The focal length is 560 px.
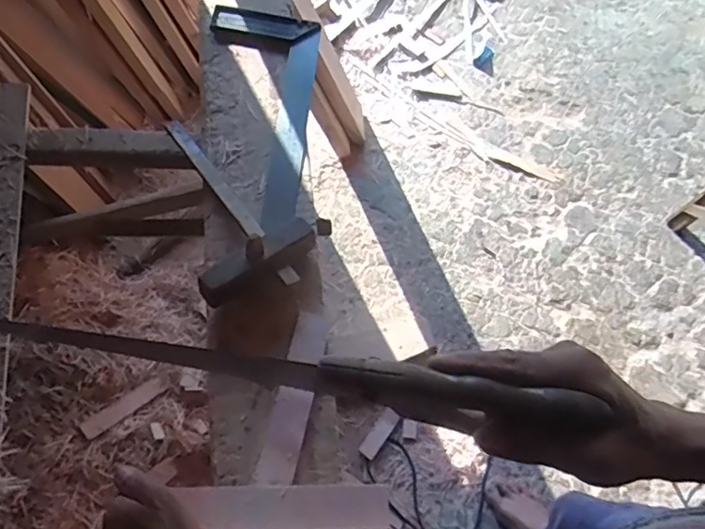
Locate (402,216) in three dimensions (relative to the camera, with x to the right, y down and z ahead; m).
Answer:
(0.132, -0.130, 1.518)

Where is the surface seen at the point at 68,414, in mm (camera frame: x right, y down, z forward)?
(-539, 284, 1024)

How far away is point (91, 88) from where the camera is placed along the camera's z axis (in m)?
1.26

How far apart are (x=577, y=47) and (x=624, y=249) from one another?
2.257 feet

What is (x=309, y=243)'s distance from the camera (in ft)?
2.16

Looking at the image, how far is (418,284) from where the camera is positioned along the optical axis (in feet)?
4.77

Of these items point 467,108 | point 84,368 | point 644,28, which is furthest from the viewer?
point 644,28

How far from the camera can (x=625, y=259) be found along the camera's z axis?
1544 millimetres

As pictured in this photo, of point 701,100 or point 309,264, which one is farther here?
point 701,100

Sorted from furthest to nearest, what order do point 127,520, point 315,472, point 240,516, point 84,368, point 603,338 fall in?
point 603,338
point 84,368
point 315,472
point 240,516
point 127,520

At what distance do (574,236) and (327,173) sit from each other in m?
0.68

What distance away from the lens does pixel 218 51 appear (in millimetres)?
773

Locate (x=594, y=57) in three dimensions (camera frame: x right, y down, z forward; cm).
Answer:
(74.2, -63.7, 178.9)

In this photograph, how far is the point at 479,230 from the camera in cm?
152.4

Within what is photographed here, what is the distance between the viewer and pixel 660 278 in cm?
152.5

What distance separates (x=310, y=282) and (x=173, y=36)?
3.248 ft

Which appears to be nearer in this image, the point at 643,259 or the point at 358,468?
the point at 358,468

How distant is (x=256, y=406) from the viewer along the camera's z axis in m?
0.61

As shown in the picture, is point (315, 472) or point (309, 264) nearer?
point (315, 472)

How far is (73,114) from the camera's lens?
1197mm

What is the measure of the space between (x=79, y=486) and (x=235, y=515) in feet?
2.00

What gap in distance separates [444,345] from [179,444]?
2.165 ft

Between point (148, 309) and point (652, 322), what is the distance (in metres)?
1.25
